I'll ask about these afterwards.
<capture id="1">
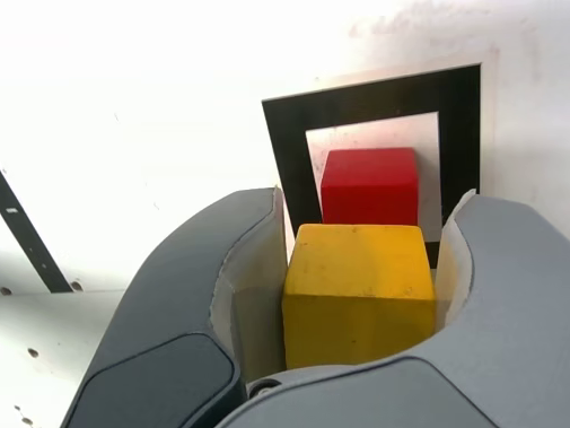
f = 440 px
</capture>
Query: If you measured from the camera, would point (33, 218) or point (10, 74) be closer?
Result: point (10, 74)
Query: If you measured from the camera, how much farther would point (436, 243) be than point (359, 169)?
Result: 1.7 inches
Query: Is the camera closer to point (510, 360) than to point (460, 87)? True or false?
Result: true
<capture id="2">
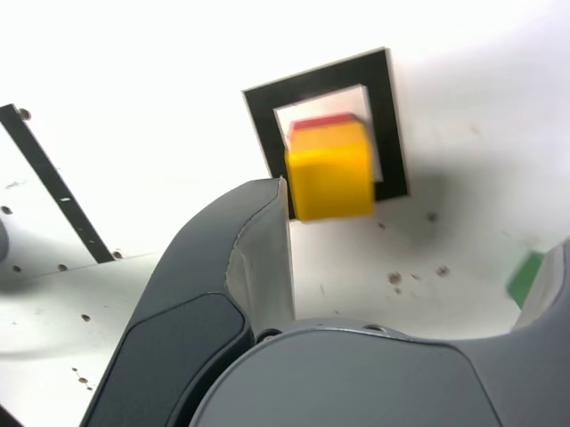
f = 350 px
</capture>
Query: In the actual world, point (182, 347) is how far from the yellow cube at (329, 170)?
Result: 4.9 inches
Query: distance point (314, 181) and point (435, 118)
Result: 4.5 inches
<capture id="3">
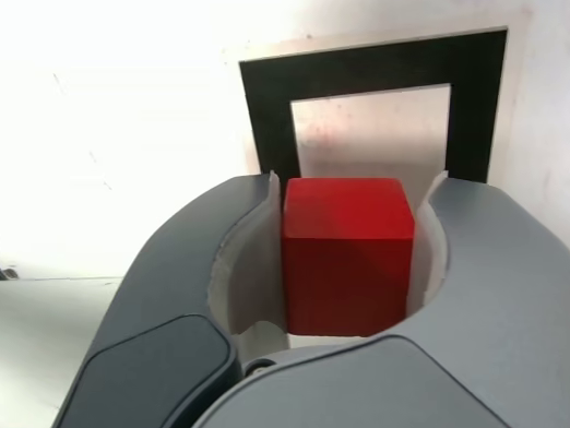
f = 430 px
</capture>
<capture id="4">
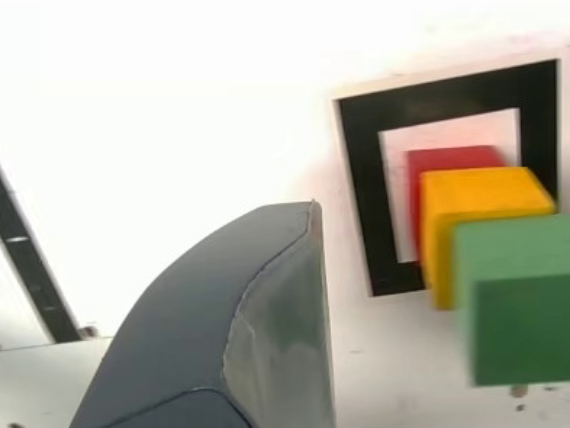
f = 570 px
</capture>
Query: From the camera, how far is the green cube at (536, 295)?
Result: 6.2 inches
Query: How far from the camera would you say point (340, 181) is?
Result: 10.8 inches
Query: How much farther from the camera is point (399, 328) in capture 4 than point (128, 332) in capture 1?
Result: 9.1 inches
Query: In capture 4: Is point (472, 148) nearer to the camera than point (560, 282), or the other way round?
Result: point (560, 282)
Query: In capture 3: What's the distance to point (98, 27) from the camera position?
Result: 6.4 inches
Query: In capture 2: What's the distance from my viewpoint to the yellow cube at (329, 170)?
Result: 6.7 inches
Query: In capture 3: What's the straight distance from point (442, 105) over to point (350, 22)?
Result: 1.9 inches
